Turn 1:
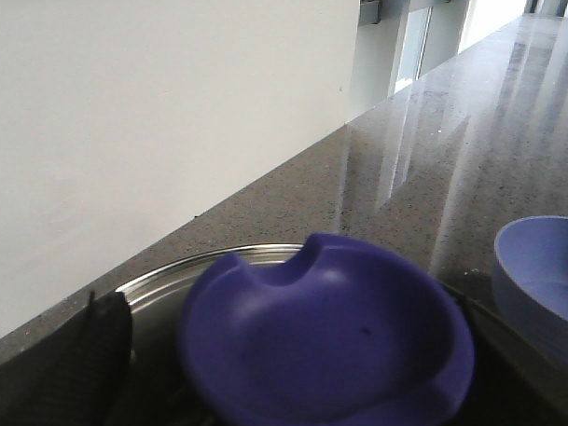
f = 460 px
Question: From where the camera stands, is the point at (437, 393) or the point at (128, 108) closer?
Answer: the point at (437, 393)

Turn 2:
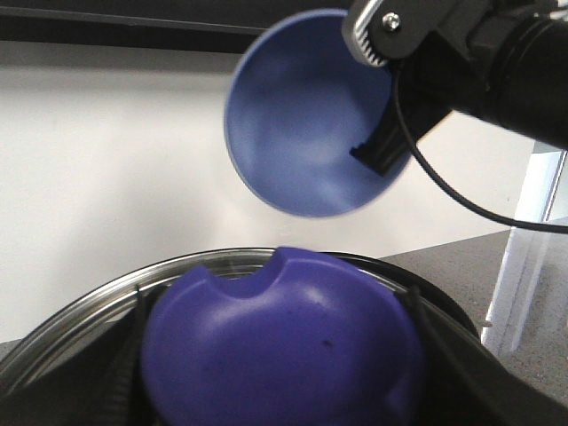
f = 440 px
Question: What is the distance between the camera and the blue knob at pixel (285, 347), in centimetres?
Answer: around 8.9cm

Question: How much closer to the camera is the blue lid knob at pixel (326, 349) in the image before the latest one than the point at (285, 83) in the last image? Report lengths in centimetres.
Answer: 22.6cm

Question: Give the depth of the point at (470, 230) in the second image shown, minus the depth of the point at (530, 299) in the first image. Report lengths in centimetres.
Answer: 47.0cm

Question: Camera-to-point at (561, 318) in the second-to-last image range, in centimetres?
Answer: around 28.0cm

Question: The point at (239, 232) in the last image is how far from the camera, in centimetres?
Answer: around 54.9cm

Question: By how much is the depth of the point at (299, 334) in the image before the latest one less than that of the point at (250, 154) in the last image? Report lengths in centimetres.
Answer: 22.1cm

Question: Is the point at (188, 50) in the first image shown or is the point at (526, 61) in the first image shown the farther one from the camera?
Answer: the point at (526, 61) in the first image shown

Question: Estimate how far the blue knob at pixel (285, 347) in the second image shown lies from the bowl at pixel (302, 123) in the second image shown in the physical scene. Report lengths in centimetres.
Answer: around 26.4cm

